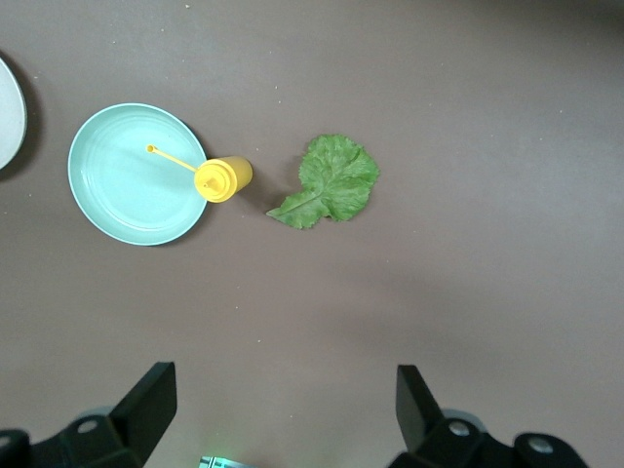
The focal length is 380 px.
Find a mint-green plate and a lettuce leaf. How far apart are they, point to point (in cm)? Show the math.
Mint-green plate: at (136, 175), depth ≈ 54.6 cm
Lettuce leaf: at (330, 180), depth ≈ 54.8 cm
Offset across the image ≈ 28.0 cm
Depth offset = 54.8 − 54.6 = 0.2 cm
Total distance = √(offset across the image² + depth offset²) = √(28.0² + 0.2²) = 28.0 cm
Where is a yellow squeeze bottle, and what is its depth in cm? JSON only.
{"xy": [222, 179], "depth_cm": 40.6}
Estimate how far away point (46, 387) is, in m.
0.63
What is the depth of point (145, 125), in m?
0.53
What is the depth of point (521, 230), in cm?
57.8
